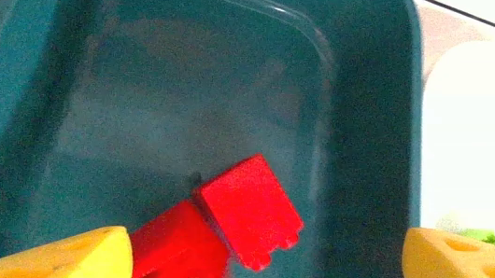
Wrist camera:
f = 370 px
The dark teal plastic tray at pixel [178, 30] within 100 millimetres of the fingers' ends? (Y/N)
N
